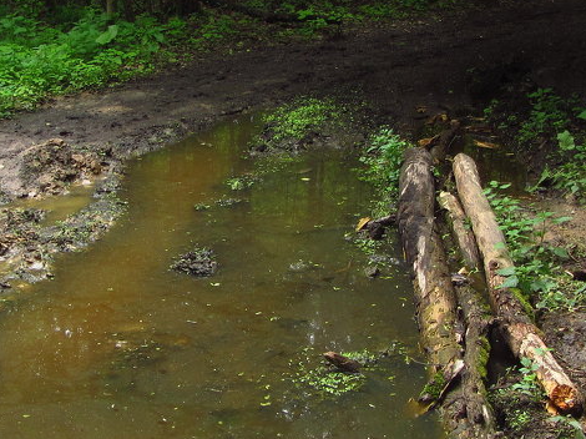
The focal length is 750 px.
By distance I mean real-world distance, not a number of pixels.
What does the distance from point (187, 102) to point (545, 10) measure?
7498 millimetres

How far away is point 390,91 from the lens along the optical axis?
11.7 meters

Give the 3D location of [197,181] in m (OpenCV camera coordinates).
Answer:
(-1.17, -0.47, 9.05)

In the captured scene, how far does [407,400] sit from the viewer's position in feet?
16.6

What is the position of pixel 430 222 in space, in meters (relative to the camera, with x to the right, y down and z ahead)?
(1.26, 0.02, 7.14)

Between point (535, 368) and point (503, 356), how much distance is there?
1.25 feet

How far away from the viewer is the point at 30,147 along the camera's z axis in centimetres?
948

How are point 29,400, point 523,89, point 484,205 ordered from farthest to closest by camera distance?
1. point 523,89
2. point 484,205
3. point 29,400

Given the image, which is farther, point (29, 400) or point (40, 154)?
point (40, 154)

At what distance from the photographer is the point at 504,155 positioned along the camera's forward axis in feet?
31.2

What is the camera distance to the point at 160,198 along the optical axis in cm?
851

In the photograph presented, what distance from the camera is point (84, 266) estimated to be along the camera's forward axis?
6853mm

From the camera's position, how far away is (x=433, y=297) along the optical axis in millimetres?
6025

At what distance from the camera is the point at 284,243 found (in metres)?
7.40

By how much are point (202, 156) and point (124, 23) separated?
6243 mm

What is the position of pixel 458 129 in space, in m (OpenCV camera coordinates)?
(2.13, -1.19, 10.04)

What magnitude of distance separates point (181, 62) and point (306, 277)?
8339 mm

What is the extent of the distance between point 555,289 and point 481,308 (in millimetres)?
664

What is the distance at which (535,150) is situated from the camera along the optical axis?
363 inches

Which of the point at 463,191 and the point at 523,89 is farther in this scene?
the point at 523,89

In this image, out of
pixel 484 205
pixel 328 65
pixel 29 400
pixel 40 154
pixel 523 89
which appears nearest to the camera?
pixel 29 400

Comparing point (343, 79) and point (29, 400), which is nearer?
point (29, 400)

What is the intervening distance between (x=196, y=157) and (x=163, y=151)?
20.2 inches
